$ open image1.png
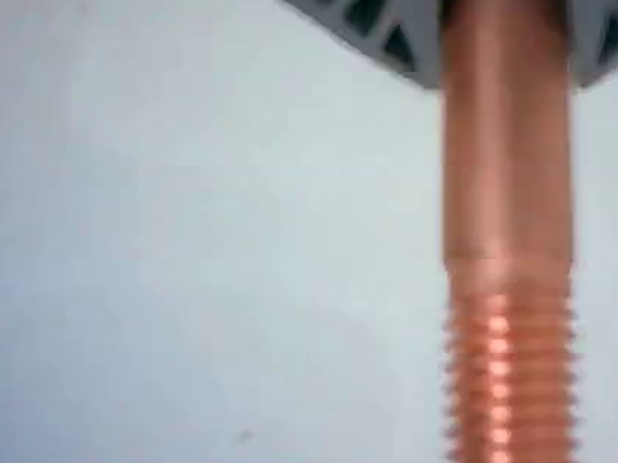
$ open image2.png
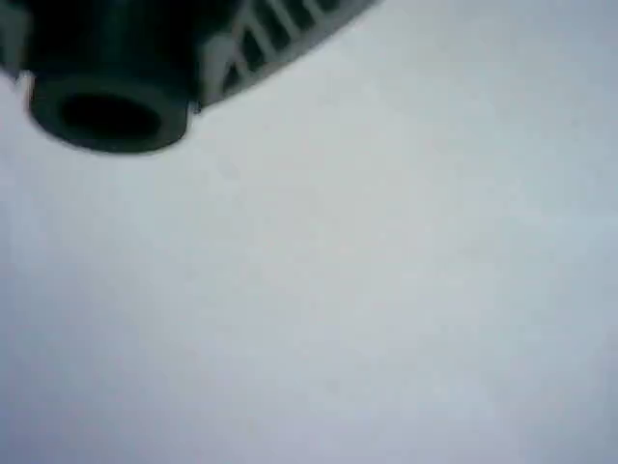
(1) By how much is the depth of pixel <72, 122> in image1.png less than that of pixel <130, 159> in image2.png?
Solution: 0.04 m
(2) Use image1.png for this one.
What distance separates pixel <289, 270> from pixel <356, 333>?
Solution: 0.03 m
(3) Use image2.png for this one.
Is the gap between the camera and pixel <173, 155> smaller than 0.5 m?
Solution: Yes
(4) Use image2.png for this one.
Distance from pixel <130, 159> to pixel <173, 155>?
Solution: 0.02 m
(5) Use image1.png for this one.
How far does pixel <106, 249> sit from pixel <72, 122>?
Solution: 0.04 m
